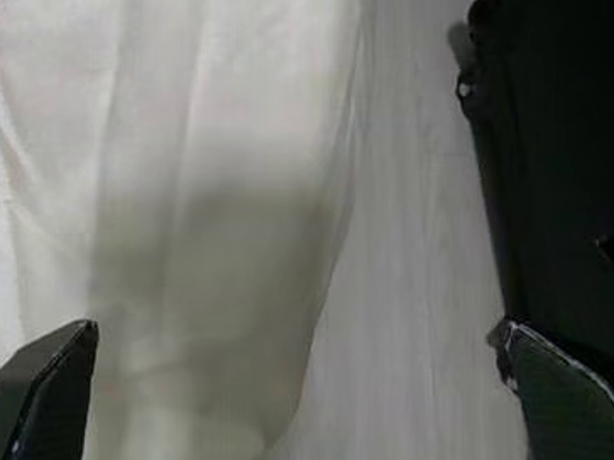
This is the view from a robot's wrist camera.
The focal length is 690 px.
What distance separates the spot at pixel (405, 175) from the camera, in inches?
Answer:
Around 30.7 in.
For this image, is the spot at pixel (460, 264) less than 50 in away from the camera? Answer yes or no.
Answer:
yes
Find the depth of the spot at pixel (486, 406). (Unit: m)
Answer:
The spot at pixel (486, 406) sits about 0.762 m away.
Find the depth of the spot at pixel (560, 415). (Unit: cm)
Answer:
Its depth is about 9.8 cm.
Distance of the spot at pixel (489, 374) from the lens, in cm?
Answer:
Depth: 77.1 cm.
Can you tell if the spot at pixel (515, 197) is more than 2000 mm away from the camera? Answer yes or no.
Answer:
no
